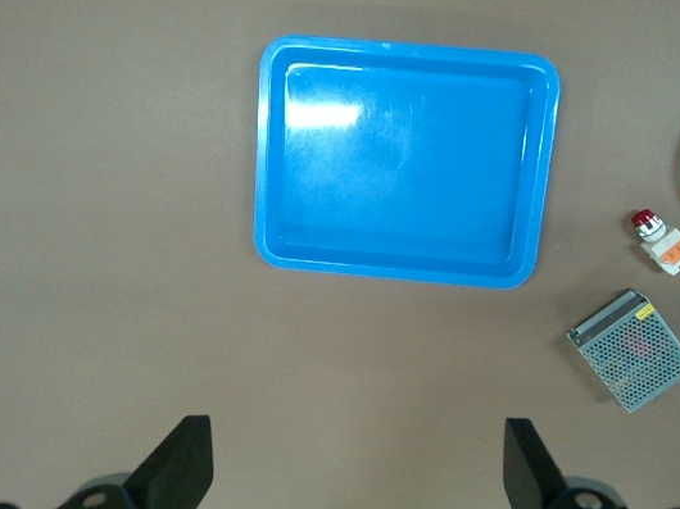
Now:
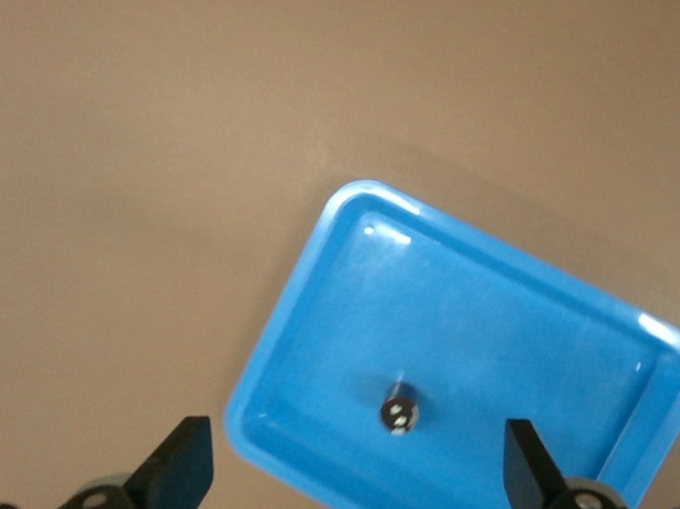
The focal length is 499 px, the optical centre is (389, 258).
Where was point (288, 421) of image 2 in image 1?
[299, 236]
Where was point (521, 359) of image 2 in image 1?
[439, 124]
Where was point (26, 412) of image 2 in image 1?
[120, 310]
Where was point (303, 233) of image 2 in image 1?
[253, 99]
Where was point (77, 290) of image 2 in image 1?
[113, 210]
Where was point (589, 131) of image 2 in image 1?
out of view
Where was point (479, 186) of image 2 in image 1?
[361, 11]
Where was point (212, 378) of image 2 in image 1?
[235, 230]
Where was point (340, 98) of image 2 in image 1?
out of view
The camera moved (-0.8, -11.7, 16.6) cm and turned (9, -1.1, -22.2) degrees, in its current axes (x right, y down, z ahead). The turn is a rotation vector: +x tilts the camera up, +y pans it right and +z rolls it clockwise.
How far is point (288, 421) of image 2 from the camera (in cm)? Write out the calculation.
Match in image 1: (299, 236)
Lens distortion: small
Without the rotation = (299, 236) rotated by (-9, 1.1, 22.2) degrees = (309, 282)
Shift in y = 282 - 421 = -139 px
Pixels from centre = 282 - 258 = 24 px
Depth = (focal length * move down - pixels from centre * move ahead) / shift = (499 * (-11.7) - 24 * 16.6) / (-139) = (-5838.3 - 398.4) / (-139) = -6236.7 / (-139) = 44.9 cm
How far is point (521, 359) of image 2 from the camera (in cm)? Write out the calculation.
Match in image 1: (439, 124)
Lens distortion: small
Without the rotation = (439, 124) rotated by (-9, 1.1, 22.2) degrees = (478, 233)
Shift in y = 233 - 359 = -126 px
Pixels from centre = 233 - 258 = -25 px
Depth = (focal length * move down - pixels from centre * move ahead) / shift = (499 * (-11.7) - (-25) * 16.6) / (-126) = (-5838.3 - (-415)) / (-126) = -5423.3 / (-126) = 43.0 cm
